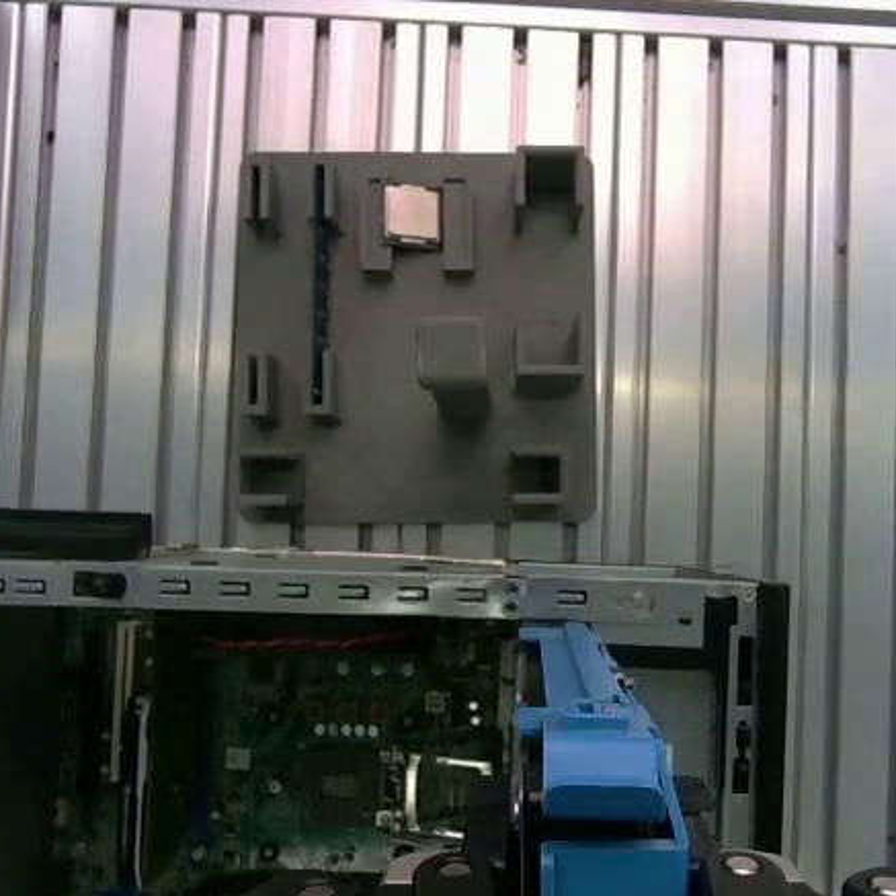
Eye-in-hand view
required jaw opening for the small chip ... 32mm.
